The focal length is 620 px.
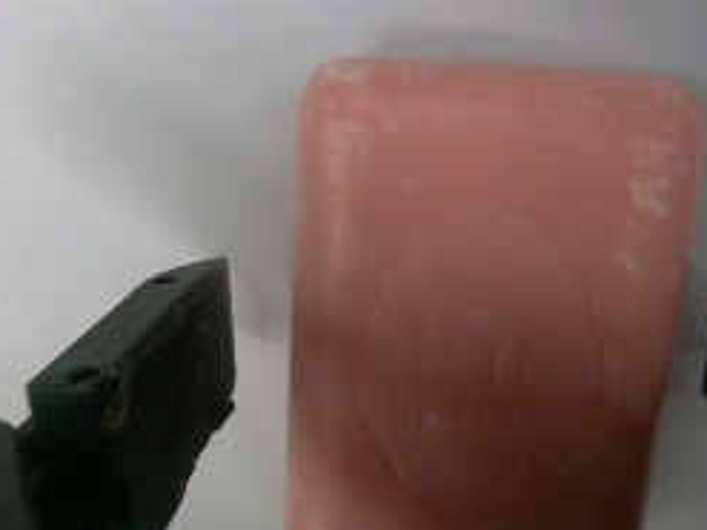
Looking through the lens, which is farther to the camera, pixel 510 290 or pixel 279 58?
pixel 279 58

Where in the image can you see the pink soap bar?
[490, 313]

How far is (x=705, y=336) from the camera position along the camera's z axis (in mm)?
106

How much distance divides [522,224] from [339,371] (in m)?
0.03

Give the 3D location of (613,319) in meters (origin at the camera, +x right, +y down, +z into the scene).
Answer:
(0.033, 0.007, 0.077)

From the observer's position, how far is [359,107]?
79 millimetres

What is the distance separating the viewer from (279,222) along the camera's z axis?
0.374 ft

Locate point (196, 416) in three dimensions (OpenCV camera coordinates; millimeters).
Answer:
(-20, 19, 81)

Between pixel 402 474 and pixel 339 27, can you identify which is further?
pixel 339 27

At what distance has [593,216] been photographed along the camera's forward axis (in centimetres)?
7.5

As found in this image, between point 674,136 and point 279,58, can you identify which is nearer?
point 674,136

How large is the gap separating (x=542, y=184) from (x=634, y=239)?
0.01 metres

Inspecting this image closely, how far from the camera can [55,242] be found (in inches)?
4.80

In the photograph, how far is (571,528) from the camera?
0.272ft

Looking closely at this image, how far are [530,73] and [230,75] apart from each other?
0.181 ft

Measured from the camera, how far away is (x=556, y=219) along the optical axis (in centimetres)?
7.5

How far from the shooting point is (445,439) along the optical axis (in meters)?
0.08

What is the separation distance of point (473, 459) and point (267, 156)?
62mm
